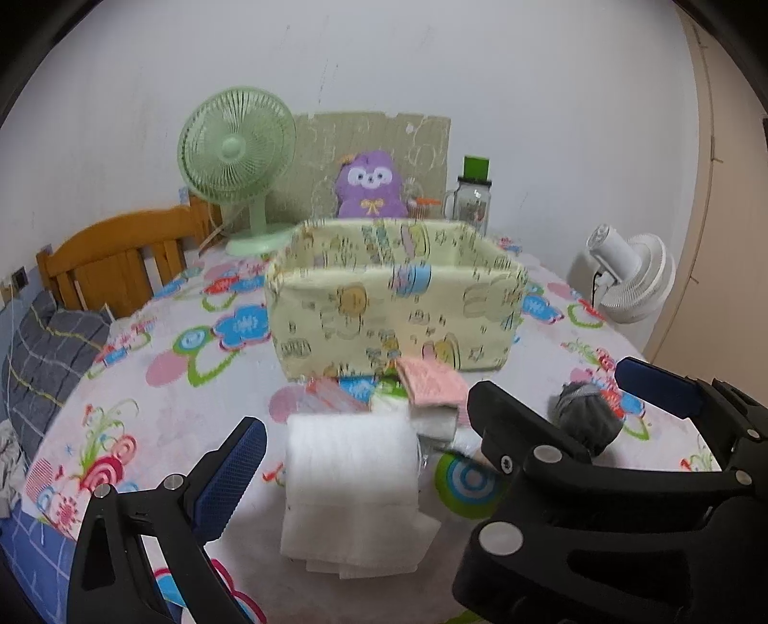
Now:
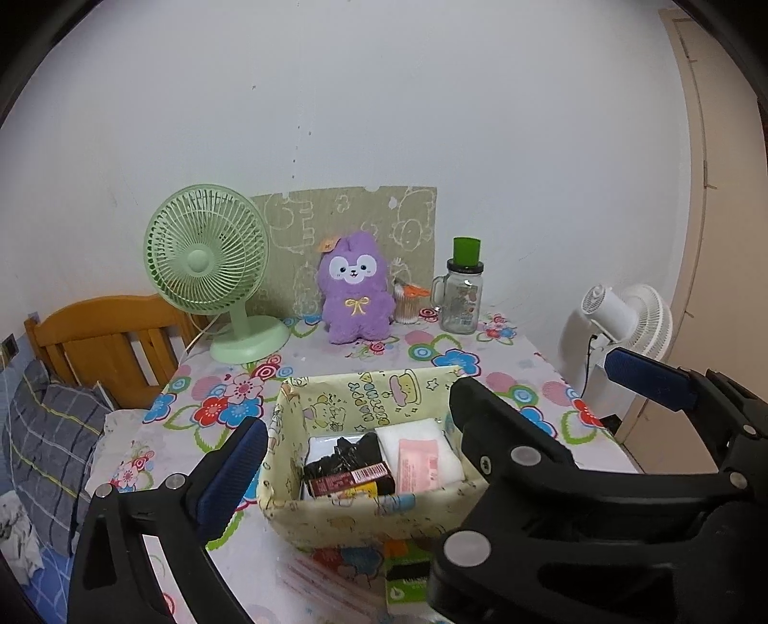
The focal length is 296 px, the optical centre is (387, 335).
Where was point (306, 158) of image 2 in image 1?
[332, 86]
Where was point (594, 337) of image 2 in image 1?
[599, 275]
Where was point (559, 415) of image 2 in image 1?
[565, 305]
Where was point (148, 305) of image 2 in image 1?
[167, 217]
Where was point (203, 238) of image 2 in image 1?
[237, 130]
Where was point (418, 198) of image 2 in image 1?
[433, 126]
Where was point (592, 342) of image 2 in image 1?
[597, 279]
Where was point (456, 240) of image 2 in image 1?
[467, 159]
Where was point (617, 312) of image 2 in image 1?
[621, 252]
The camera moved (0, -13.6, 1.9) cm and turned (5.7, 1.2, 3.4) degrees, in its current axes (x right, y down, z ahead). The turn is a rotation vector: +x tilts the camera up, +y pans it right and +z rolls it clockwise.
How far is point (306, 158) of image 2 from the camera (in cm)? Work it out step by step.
Same point in image 1: (332, 86)
Lens distortion: too large to triangulate
Depth ≈ 50.2 cm
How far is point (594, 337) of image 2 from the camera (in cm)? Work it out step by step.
Same point in image 1: (599, 275)
Lens distortion: too large to triangulate
Depth ≈ 63.7 cm
